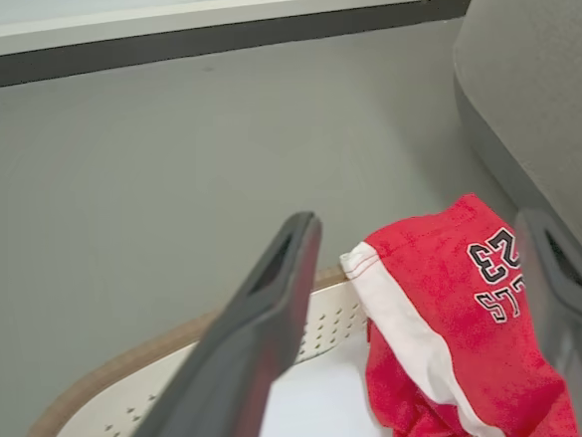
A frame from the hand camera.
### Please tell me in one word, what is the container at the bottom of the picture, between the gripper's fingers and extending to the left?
Basket

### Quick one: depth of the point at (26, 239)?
about 0.487 m

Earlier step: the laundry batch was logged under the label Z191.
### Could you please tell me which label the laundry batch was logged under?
Label Z191

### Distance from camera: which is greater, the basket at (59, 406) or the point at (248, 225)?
the point at (248, 225)

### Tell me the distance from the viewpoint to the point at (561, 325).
about 0.075 m

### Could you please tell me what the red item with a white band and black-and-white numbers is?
A piece of clothing

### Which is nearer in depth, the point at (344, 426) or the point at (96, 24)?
the point at (344, 426)

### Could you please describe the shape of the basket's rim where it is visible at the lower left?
The visible rim is curved, like a rounded arc.

